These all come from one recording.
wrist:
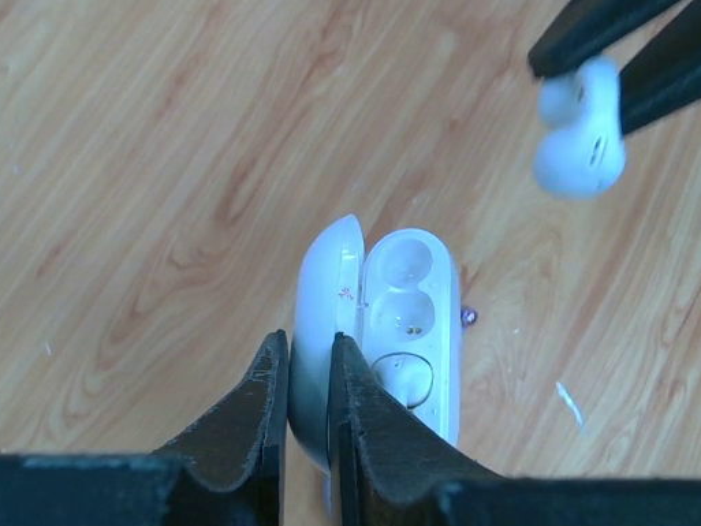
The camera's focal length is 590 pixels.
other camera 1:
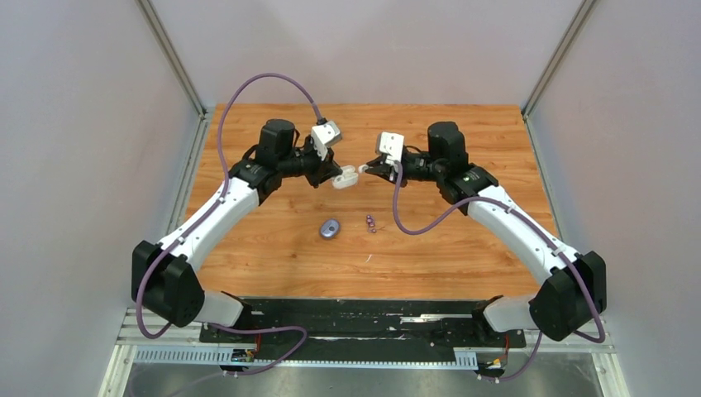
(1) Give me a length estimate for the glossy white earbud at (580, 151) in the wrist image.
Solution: 2.5 centimetres
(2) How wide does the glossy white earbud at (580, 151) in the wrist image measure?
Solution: 1.3 centimetres
